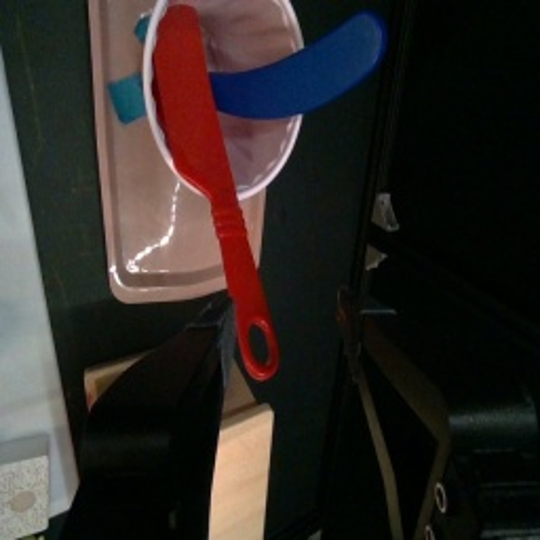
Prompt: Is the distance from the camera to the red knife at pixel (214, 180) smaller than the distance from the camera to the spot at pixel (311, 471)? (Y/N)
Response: Y

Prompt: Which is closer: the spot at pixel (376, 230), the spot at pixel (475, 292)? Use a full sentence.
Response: In the comparison between the spot at pixel (376, 230) and the spot at pixel (475, 292), the closer to the camera is the spot at pixel (475, 292).

